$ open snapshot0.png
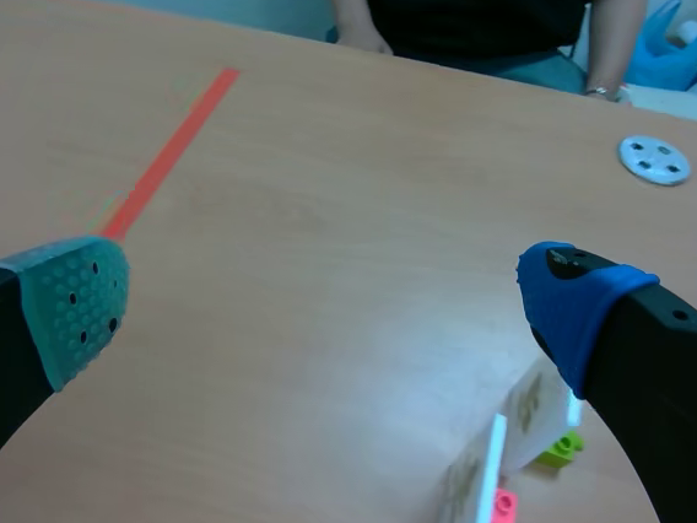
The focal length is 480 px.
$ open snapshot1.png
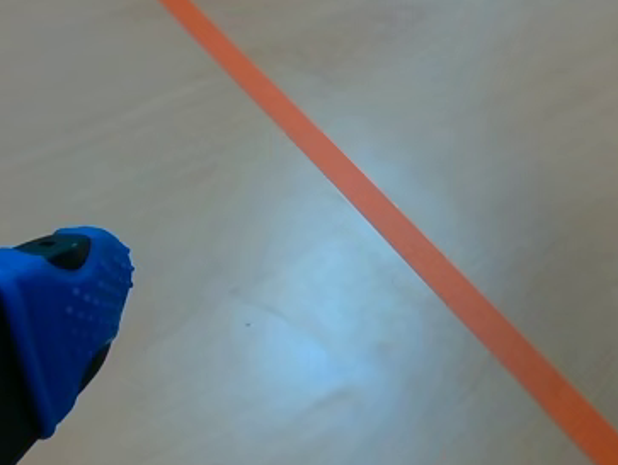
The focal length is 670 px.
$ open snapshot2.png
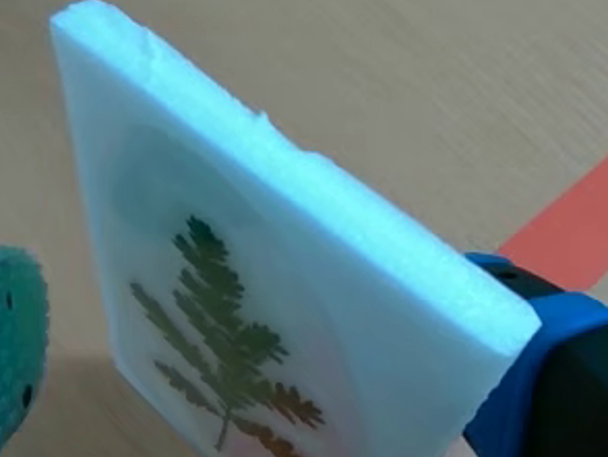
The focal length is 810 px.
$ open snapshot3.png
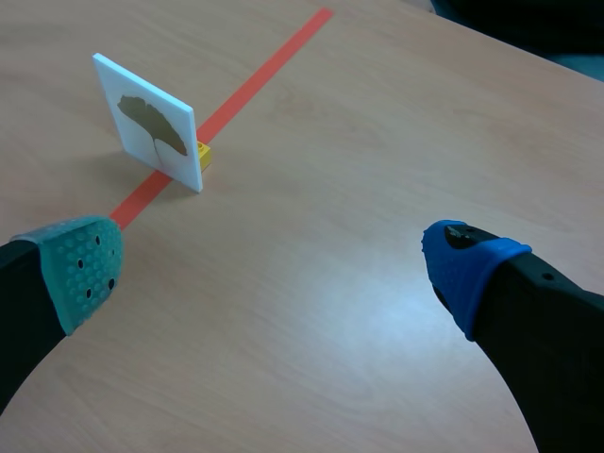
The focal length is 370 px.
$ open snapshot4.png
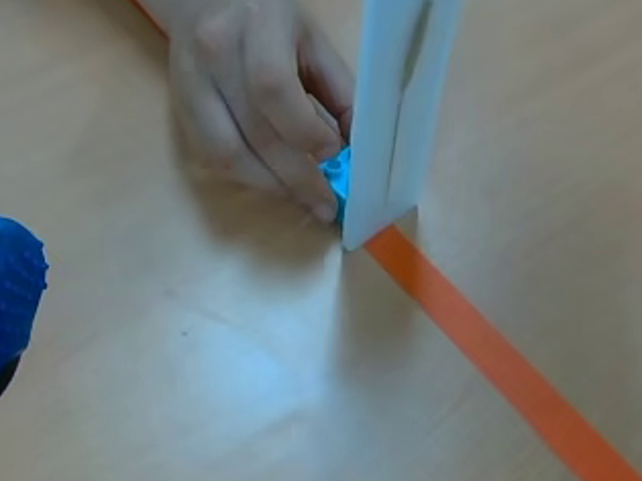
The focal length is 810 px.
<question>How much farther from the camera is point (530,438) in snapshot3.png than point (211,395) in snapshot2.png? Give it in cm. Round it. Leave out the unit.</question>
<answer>14</answer>
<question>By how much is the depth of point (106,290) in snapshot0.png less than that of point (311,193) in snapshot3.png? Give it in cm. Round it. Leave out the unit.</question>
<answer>26</answer>
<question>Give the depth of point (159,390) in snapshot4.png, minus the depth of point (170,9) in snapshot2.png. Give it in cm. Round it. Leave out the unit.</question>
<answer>10</answer>
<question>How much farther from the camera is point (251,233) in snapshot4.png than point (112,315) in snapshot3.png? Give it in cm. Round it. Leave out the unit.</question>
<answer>8</answer>
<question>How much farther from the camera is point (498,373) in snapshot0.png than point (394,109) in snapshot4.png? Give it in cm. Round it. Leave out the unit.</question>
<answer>5</answer>
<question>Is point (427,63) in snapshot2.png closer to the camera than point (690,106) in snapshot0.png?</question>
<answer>Yes</answer>
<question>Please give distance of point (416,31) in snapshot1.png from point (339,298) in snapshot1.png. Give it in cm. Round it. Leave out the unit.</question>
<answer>22</answer>
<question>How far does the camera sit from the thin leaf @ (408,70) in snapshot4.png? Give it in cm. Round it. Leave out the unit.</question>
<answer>29</answer>
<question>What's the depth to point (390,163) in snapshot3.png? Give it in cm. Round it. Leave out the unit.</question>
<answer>39</answer>
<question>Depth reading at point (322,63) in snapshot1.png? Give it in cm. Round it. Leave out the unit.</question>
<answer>44</answer>
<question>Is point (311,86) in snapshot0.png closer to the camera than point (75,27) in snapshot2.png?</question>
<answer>No</answer>
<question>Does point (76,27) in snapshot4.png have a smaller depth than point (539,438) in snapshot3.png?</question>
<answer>No</answer>
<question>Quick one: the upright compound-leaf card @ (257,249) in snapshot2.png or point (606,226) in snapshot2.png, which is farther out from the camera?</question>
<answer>point (606,226) in snapshot2.png</answer>
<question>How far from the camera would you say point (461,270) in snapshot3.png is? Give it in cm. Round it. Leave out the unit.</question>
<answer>9</answer>
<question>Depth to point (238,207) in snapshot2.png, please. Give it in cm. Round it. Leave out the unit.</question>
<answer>8</answer>
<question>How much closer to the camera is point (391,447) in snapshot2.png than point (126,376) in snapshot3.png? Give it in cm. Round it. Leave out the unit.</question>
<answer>17</answer>
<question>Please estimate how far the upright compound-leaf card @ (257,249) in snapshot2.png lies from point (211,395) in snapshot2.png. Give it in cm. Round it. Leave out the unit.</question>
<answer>5</answer>
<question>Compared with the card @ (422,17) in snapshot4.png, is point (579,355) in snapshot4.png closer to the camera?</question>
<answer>No</answer>
